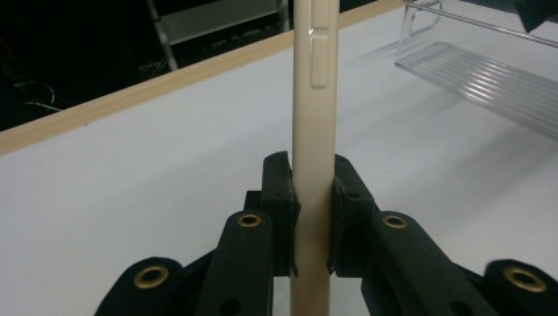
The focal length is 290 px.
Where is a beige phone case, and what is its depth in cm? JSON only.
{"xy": [315, 99], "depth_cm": 8.3}
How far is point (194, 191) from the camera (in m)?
0.244
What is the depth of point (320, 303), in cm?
8.9
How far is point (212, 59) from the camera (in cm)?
45.2
